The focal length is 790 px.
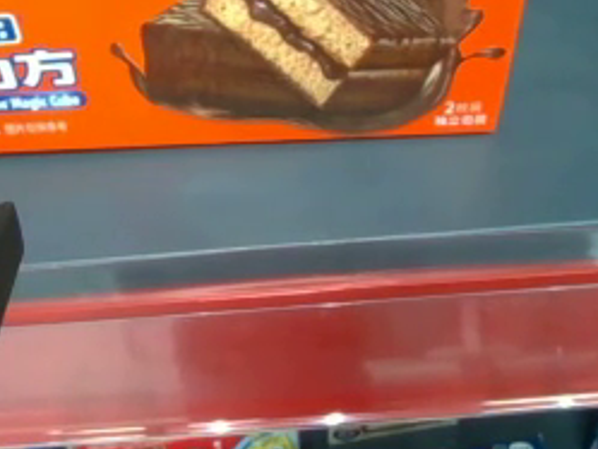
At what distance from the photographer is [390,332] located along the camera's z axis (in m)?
0.18

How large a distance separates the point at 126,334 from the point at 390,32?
93 mm

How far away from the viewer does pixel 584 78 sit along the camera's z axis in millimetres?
224

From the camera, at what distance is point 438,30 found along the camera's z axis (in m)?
0.19

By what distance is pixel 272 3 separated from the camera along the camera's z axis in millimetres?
183

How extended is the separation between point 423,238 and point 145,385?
2.90 inches

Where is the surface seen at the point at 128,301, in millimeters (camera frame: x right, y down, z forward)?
(-39, 18, 178)

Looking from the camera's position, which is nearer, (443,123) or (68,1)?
(68,1)

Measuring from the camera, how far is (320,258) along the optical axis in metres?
0.18

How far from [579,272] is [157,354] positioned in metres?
0.10

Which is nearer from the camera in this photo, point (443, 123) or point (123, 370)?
point (123, 370)

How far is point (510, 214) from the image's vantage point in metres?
0.19

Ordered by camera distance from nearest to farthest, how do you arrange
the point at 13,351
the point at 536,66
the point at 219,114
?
the point at 13,351 < the point at 219,114 < the point at 536,66

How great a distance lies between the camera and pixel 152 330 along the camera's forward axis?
0.586 feet

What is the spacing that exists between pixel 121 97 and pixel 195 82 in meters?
0.02

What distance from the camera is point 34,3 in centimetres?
18.0

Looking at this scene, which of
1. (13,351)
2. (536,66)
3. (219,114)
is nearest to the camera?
(13,351)

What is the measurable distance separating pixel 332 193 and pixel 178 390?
61 mm

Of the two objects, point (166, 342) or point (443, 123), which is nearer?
point (166, 342)

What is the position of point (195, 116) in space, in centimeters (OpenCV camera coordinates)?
(-2.7, -2.7, 20.3)

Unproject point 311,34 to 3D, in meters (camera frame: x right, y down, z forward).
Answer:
(0.003, -0.044, 0.189)

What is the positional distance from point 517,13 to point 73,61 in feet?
0.34

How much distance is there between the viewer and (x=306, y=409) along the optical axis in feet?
0.62
